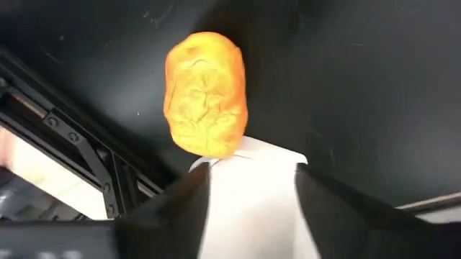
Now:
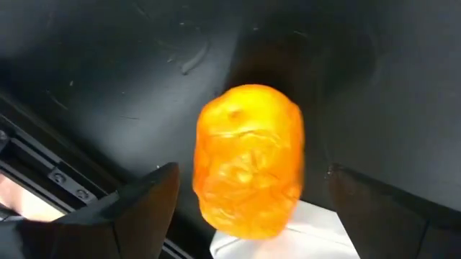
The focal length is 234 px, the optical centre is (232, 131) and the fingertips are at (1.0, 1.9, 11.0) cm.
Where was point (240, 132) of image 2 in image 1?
[194, 61]
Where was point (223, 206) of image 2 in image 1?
[186, 124]
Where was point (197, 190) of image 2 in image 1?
[167, 113]
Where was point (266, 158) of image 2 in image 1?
[212, 79]
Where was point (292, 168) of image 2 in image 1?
[234, 91]
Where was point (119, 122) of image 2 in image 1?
[106, 77]
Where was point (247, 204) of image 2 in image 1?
[203, 121]
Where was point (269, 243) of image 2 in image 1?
[225, 164]
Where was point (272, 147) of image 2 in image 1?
[216, 70]
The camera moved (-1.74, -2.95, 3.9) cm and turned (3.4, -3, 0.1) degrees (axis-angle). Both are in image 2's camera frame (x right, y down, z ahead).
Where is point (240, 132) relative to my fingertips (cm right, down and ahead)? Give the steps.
Same point in image 1: (194, 61)
Lens distortion: small
Corrected for the turn = (194, 61) rotated by (-3.4, 3, -0.1) degrees = (207, 76)
Disparity in y = 76 - 132 = -56 px
Pixels from centre = 76 - 131 = -55 px
Depth = (focal length × move down - pixels from centre × move ahead) / disparity = (234 × (-2.95) - (-55) × 3.9) / (-56) = (-690.3 - (-214.5)) / (-56) = -475.8 / (-56) = 8.5 cm
Right of the camera = (x - centre x) × depth / focal length = (240 - 232) × 8.5 / 234 = 0.3 cm
Down from the camera = (y - centre y) × depth / focal length = (132 - 131) × 8.5 / 234 = 0.0 cm
From the fingertips = (right, down, depth) - fingertips = (0.3, 0.0, 8.5) - (1.0, 1.9, 11.0) = (-0.7, -1.9, -2.5) cm
Between the fingers? no
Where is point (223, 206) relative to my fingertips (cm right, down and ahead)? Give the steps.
Same point in image 1: (186, 124)
Lens distortion: small
Corrected for the turn = (186, 124) rotated by (-3.4, 3, -0.1) degrees = (199, 138)
Disparity in y = 138 - 206 = -68 px
Pixels from centre = 138 - 131 = 7 px
Depth = (focal length × move down - pixels from centre × move ahead) / disparity = (234 × (-2.95) - 7 × 3.9) / (-68) = (-690.3 - 27.3) / (-68) = -717.6 / (-68) = 10.6 cm
Right of the camera = (x - centre x) × depth / focal length = (223 - 232) × 10.6 / 234 = -0.4 cm
Down from the camera = (y - centre y) × depth / focal length = (206 - 131) × 10.6 / 234 = 3.4 cm
From the fingertips = (right, down, depth) - fingertips = (-0.4, 3.4, 10.6) - (1.0, 1.9, 11.0) = (-1.4, 1.5, -0.4) cm
Between the fingers? maybe
